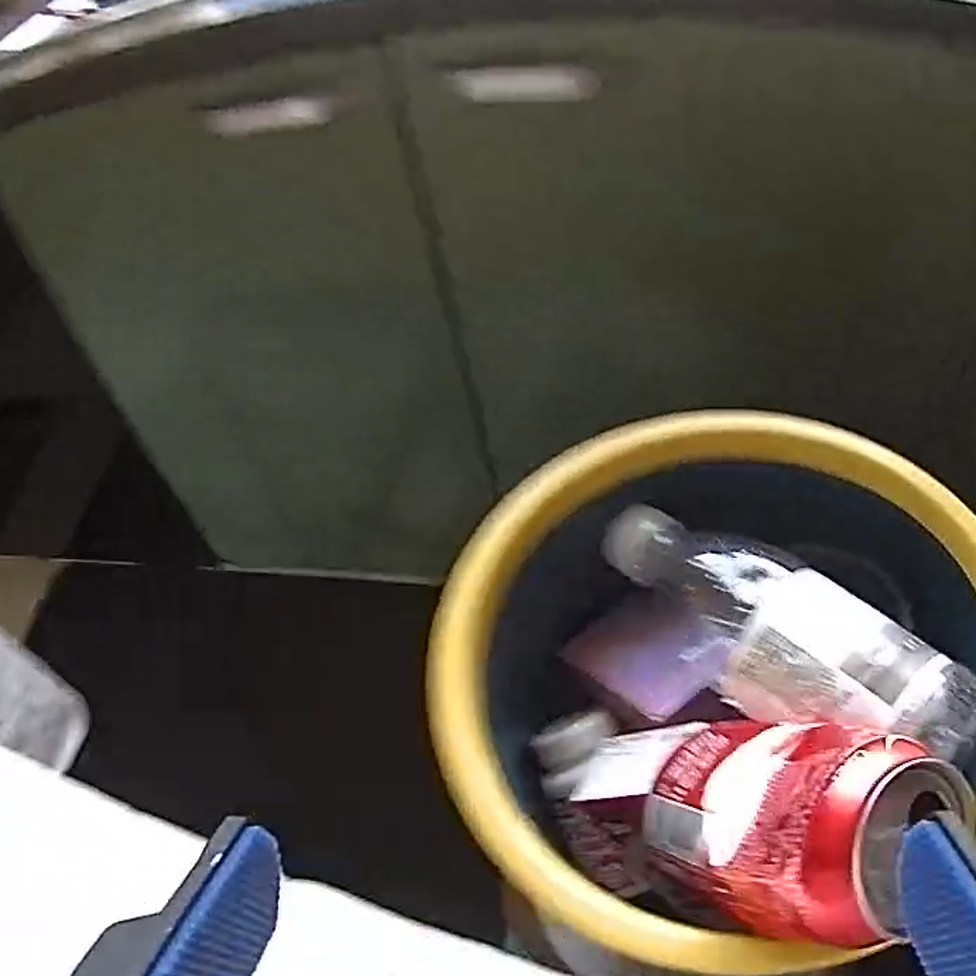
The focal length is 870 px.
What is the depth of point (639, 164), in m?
0.54
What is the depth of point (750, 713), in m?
0.33
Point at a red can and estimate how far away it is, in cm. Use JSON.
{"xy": [786, 822], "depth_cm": 24.5}
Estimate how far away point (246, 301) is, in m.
0.70
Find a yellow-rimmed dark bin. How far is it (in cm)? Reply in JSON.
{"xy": [801, 485], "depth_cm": 38.3}
